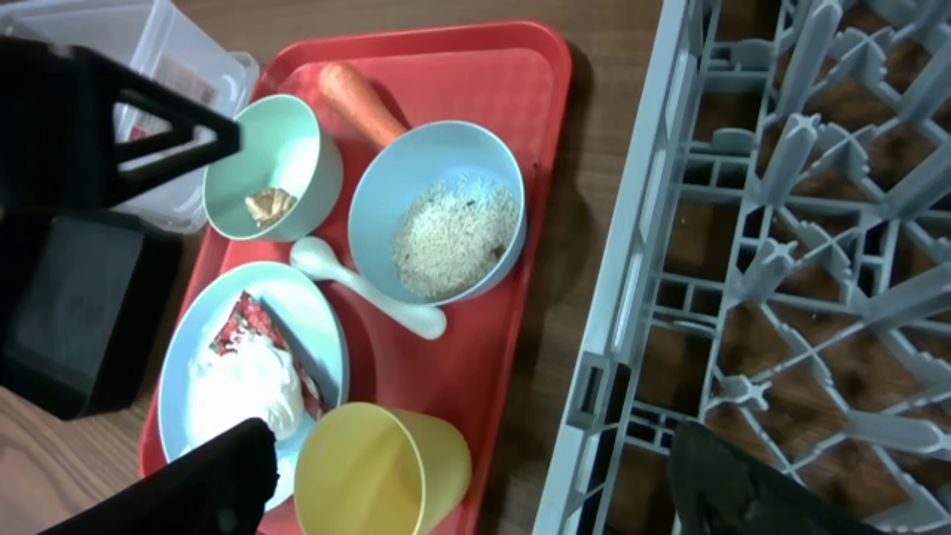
If arms enter from the left and right edges of the photo and the nearer arm always does the grasp, should the right arm take the bowl @ x=289, y=156?
Answer:
no
Gripper yanks the orange carrot sideways, camera view: which way does it go, left or right?
Answer:
right
Relative to the orange carrot, is a rightward gripper move in the camera view a move away from or toward it?
Answer:
away from
